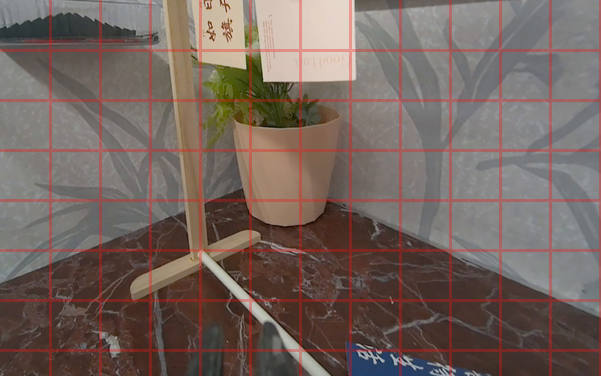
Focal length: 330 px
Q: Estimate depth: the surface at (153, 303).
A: 433mm
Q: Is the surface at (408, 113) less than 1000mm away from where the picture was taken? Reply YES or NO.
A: YES
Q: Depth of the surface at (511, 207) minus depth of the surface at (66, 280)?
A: 93mm
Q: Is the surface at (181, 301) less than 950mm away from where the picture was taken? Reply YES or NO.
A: YES
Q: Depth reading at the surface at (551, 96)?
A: 478mm
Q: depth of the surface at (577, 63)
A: 452mm
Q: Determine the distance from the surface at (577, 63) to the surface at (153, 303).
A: 602mm
